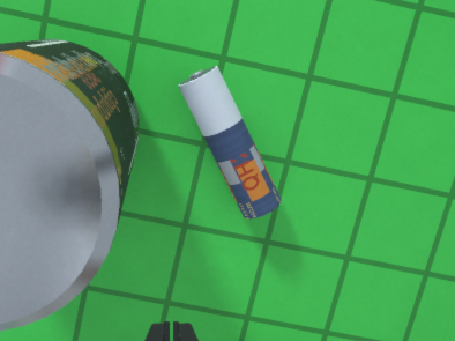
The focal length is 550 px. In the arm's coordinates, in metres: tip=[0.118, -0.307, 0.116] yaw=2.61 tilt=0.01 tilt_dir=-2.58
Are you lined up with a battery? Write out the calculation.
Battery: pixel (230, 142)
Spot straight below the gripper: (169, 191)
Error right in the picture ≈ 0.025 m
Error up in the picture ≈ 0.026 m
Picture right, in the arm's axes = (cos(yaw), sin(yaw)) = (cos(2.61), sin(2.61)) = (-0.862, 0.507)
Picture up, in the arm's axes = (-sin(yaw), cos(yaw)) = (-0.507, -0.862)
Move = error right · picture right + error up · picture up = 0.025 · (-0.862, 0.507) + 0.026 · (-0.507, -0.862) = (-0.035, -0.010) m
Goal = tip + move = (0.118, -0.307) + (-0.035, -0.010) = (0.083, -0.317) m
Length of the move = √((-0.035)² + (-0.010)²) = 0.036 m
Lined up (within 0.02 m)? 0.036 ≥ 0.02, so no
